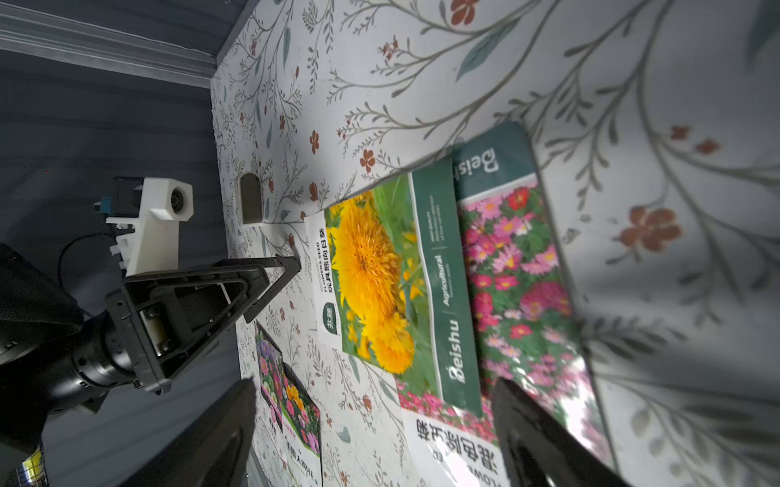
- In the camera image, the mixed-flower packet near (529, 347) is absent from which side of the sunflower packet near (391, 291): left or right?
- Left
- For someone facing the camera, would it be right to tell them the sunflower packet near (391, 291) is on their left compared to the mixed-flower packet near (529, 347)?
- No
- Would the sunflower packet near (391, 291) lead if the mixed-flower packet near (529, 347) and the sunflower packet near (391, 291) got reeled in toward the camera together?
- No
